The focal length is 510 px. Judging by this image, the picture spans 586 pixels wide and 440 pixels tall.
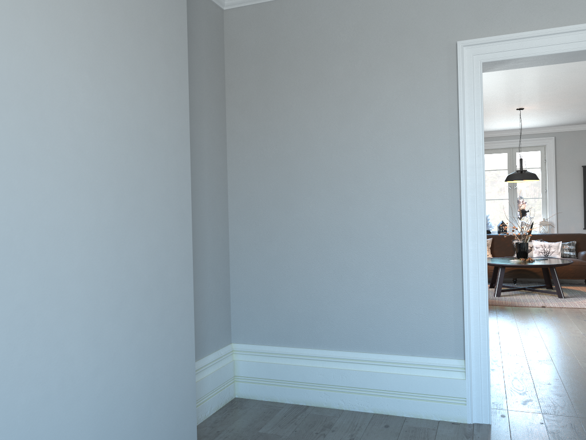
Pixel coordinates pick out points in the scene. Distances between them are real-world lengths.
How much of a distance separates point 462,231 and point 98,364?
6.69 ft

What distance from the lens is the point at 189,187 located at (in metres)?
2.53

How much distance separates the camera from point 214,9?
3.38 m

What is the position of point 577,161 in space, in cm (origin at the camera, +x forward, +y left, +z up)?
(911, -511, 99)

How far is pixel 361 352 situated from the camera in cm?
318

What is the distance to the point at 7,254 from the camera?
5.12 feet

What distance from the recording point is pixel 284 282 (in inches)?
132

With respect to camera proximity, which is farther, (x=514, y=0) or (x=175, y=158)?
(x=514, y=0)

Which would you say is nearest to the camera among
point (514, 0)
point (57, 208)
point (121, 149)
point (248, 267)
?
point (57, 208)

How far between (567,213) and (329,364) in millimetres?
7664

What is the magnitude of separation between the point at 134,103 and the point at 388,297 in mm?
1859

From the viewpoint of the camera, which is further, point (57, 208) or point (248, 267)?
point (248, 267)

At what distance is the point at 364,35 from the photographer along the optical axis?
3.16 metres

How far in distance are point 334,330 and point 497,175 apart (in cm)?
750

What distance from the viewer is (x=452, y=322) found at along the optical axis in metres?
2.98

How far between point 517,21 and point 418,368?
207 cm

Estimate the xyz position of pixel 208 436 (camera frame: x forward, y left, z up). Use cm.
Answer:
(283, 47, -122)

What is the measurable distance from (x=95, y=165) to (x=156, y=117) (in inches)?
18.3

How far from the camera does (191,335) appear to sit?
2.52m

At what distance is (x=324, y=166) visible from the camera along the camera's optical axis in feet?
10.7

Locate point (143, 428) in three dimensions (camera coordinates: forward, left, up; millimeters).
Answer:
(2153, 635, -899)

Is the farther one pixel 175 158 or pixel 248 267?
pixel 248 267

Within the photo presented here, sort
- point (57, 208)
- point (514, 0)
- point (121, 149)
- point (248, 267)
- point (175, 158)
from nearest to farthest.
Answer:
point (57, 208) → point (121, 149) → point (175, 158) → point (514, 0) → point (248, 267)
